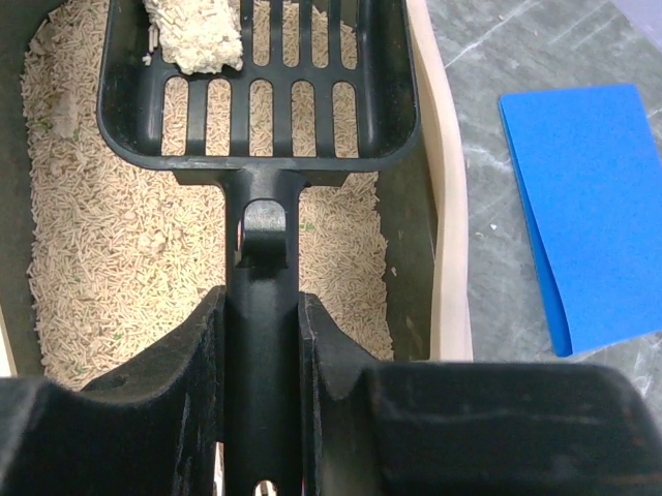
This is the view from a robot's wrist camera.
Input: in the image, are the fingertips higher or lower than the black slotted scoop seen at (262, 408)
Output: higher
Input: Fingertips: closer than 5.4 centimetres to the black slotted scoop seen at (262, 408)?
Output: yep
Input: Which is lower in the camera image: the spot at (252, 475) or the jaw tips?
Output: the spot at (252, 475)
